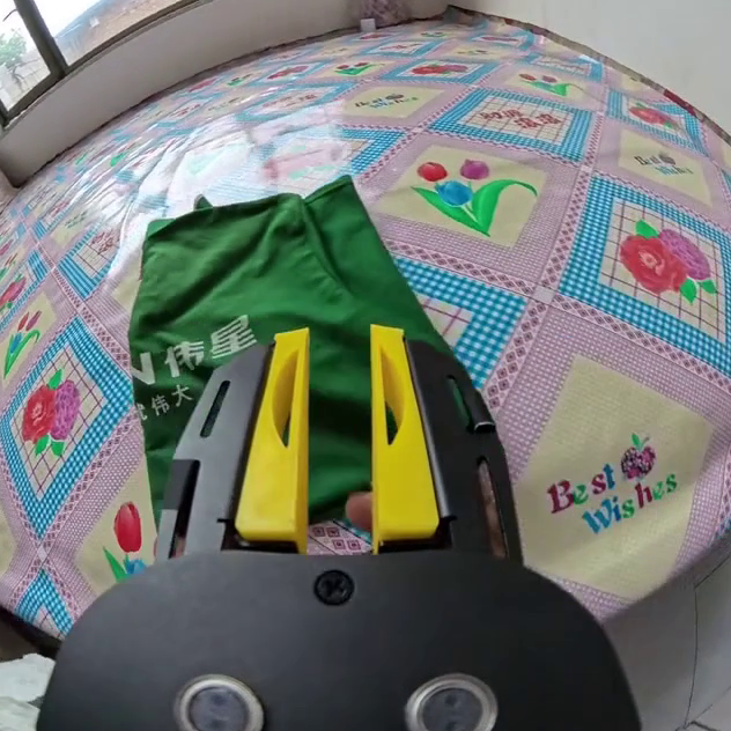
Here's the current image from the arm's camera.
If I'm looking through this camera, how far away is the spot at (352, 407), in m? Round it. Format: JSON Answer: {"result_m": 0.29}
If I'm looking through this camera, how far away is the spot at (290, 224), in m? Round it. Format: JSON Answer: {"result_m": 0.40}
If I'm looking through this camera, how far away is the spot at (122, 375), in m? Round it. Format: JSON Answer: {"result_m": 0.37}
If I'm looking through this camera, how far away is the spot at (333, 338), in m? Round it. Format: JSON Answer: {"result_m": 0.31}
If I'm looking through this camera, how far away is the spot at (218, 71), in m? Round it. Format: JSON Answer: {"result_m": 1.24}
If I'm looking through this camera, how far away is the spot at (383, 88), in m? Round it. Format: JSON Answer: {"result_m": 0.67}
